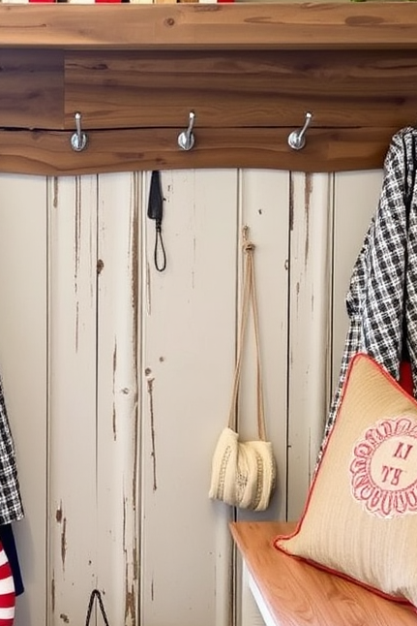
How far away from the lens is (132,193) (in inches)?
85.4

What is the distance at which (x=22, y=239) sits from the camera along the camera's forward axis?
216 centimetres

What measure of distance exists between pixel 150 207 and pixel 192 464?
52cm

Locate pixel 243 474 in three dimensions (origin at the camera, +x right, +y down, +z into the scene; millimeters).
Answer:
(64, 306, 2214)

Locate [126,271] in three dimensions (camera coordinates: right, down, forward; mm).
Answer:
(-161, -81, 2197)

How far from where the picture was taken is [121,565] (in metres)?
2.30

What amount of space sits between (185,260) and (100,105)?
0.35m

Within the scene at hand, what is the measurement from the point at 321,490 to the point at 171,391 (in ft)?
1.29

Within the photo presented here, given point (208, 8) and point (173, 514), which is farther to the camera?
point (173, 514)

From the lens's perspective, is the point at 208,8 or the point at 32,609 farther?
the point at 32,609

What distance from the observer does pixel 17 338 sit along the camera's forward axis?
219cm

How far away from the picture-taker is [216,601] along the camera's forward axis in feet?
7.67

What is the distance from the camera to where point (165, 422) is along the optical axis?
2259 mm

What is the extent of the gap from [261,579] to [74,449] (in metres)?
0.48

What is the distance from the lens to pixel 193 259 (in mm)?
2210

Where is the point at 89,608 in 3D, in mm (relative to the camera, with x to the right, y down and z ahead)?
(-238, 578, 2283)

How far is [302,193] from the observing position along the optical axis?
2.21 meters

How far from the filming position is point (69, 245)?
217cm

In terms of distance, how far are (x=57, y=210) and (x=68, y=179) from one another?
6cm

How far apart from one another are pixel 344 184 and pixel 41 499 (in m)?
0.86

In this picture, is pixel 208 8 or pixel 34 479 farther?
pixel 34 479
